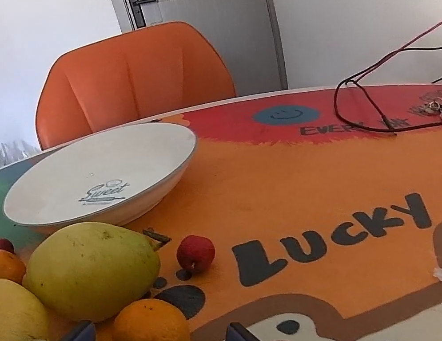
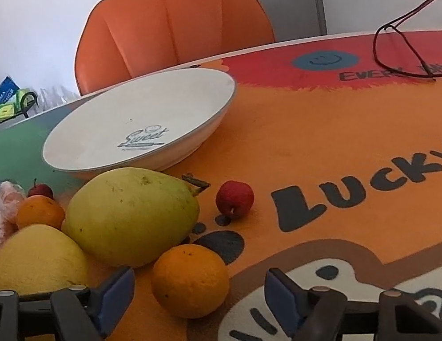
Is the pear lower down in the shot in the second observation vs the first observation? no
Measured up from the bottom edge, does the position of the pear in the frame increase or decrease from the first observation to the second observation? increase
